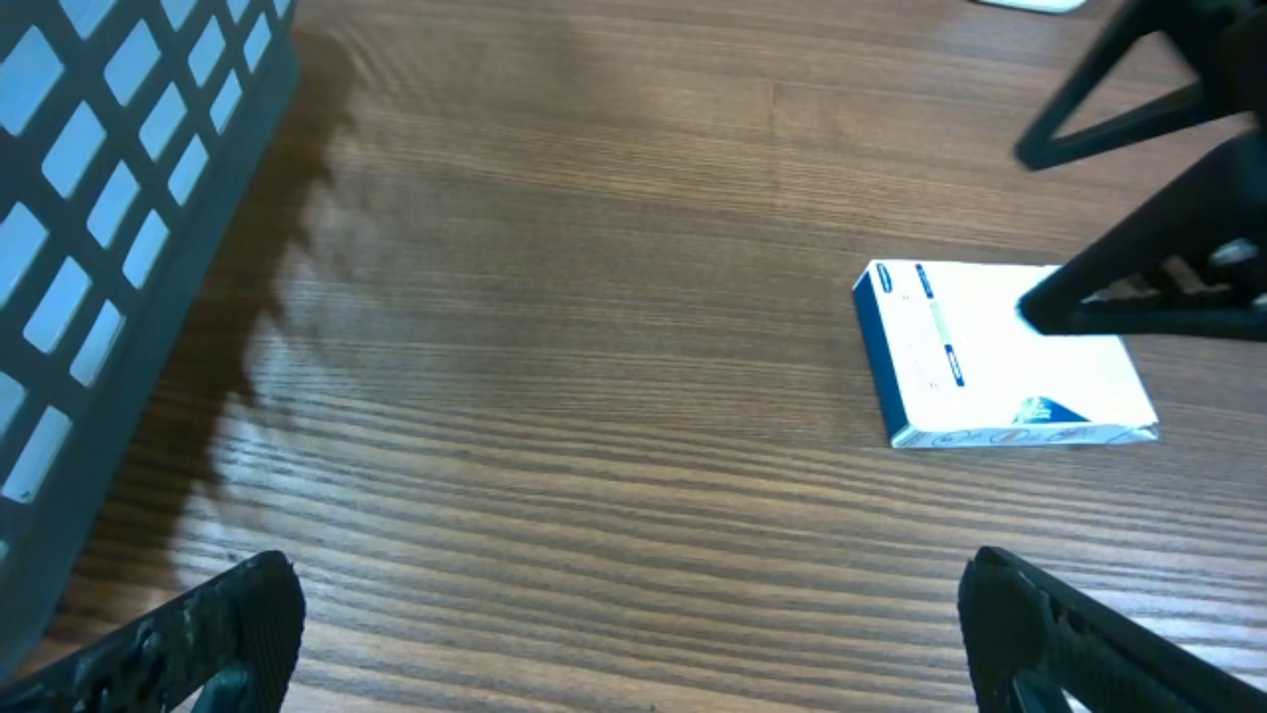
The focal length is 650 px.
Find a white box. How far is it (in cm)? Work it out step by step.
Location: (982, 383)
Edge pixels: (868, 353), (1127, 353)
Size in the image = 1127 − 868 = 259 px
Actual size ≈ 10.9 cm
Depth = focal length × actual size ÷ size in the image = 650 × 10.9 ÷ 259 = 27.4 cm
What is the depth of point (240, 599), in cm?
7.9
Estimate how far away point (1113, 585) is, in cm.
24.7
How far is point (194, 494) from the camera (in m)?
0.230
